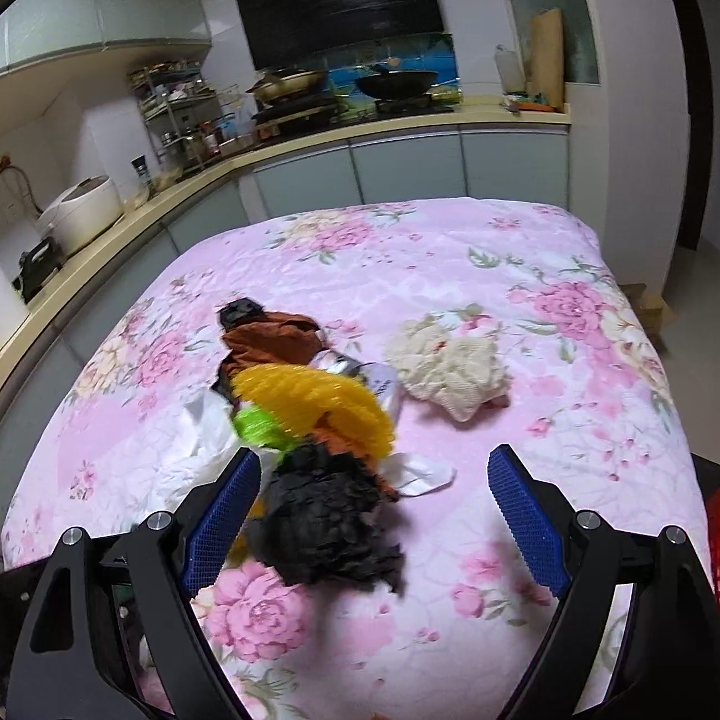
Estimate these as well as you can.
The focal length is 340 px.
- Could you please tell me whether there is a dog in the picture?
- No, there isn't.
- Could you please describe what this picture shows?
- A gripper with two blue-padded jaws is held over a table with a pink floral cover and a pile of crumpled, colourful materials, with a kitchen counter and stove in the background.
- Which is closer to the camera if you compare the brown wad at (272,338) and the black wad at (328,521)?
- The black wad.
- Check whether the cream crumpled cloth at (450,366) measures more than 9 cm from side to side.
- No.
